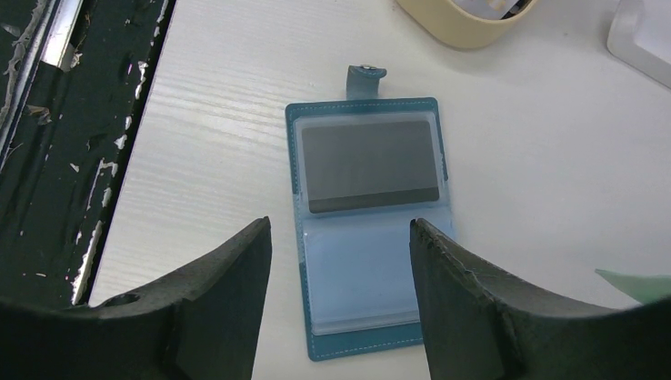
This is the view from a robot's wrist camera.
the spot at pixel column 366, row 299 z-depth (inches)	9.3
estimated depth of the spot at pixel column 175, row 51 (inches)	9.9
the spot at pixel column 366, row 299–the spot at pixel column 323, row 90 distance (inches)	5.4
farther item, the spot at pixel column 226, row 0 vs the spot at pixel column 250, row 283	spot at pixel column 226, row 0
